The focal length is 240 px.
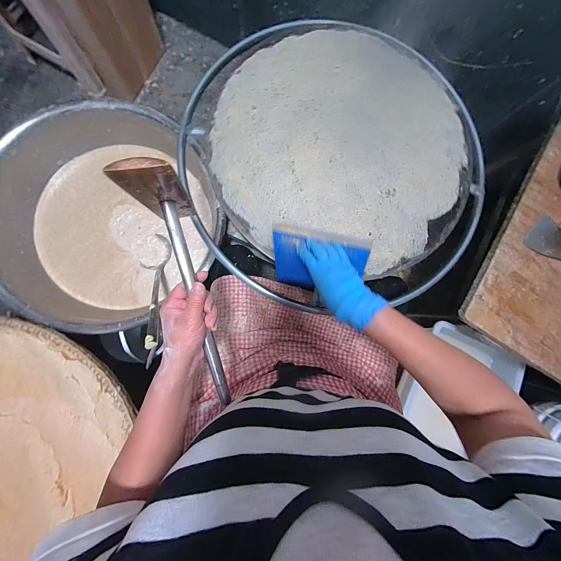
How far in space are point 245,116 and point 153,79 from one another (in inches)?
35.65

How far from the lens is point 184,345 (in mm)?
305

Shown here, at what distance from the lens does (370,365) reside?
0.531 meters

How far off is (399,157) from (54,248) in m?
0.942

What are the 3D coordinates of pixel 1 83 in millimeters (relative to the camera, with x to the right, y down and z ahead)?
(-1099, -775, 959)

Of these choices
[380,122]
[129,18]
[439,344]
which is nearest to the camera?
[439,344]

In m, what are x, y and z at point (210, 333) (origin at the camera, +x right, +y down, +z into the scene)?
(-0.099, 0.075, 0.345)

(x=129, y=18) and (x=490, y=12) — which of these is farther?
(x=129, y=18)

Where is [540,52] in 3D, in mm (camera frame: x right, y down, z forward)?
(768, -673, 719)

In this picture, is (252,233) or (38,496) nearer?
(252,233)

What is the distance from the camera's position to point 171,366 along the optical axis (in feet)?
1.018

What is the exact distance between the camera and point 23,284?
614 mm

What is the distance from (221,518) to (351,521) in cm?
9.6

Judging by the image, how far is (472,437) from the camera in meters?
0.304

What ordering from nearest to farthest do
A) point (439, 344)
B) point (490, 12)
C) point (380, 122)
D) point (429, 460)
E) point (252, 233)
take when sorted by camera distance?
point (429, 460), point (439, 344), point (252, 233), point (380, 122), point (490, 12)

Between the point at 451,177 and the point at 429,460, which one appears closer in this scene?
the point at 429,460

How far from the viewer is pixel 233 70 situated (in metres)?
0.521

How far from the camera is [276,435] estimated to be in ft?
0.786

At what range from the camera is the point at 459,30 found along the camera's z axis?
749 mm

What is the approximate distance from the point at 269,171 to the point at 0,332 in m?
0.719

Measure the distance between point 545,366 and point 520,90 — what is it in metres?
0.912

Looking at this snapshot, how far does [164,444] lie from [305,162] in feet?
1.765

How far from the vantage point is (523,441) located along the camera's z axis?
0.786 ft
